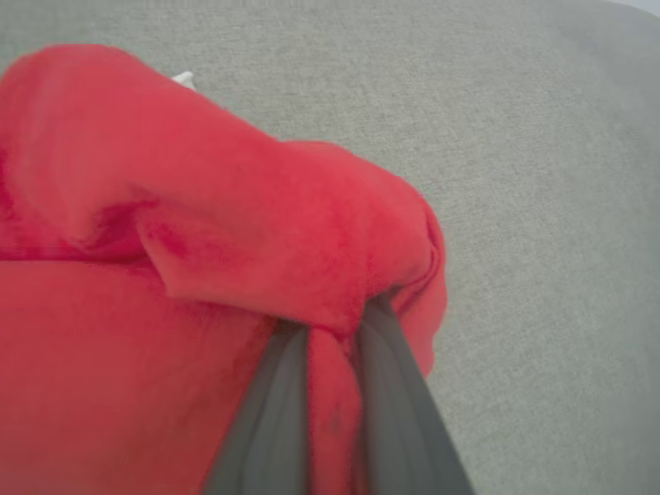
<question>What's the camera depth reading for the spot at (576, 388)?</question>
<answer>Roughly 19.6 cm.</answer>
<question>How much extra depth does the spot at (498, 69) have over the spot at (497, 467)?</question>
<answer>I'd say 8.5 cm.</answer>
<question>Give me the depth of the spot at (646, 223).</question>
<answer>I'd estimate 25.5 cm.</answer>
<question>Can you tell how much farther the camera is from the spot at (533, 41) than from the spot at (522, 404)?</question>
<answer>Roughly 10.5 cm.</answer>
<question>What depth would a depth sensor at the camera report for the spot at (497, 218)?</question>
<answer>20.7 cm or so.</answer>
